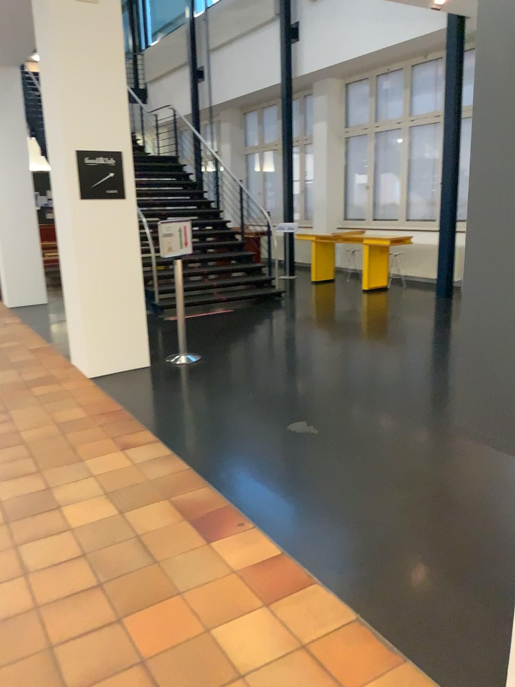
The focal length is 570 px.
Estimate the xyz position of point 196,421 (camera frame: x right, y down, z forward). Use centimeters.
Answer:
(-44, 62, 413)

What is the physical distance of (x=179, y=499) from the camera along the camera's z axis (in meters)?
3.01

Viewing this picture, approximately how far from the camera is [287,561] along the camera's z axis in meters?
2.46

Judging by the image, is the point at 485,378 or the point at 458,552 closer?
the point at 485,378

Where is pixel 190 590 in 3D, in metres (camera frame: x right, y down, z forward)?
(-0.27, 1.02, 2.29)

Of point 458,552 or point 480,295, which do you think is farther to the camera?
point 458,552

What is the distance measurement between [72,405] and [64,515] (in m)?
1.70

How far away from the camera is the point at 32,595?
7.54 feet

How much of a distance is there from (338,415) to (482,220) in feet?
9.26

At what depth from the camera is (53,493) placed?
311 centimetres

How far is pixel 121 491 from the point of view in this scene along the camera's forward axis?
10.2 ft

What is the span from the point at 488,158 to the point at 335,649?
165 centimetres

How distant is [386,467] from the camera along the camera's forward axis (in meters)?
3.31

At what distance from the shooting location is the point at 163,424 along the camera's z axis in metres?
4.11

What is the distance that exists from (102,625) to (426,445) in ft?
7.36

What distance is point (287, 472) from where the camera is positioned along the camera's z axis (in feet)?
10.8

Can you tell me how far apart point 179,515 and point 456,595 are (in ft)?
4.35

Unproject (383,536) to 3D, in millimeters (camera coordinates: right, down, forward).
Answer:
(584, 922, 2619)

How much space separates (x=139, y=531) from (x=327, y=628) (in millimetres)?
1048

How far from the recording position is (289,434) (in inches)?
150
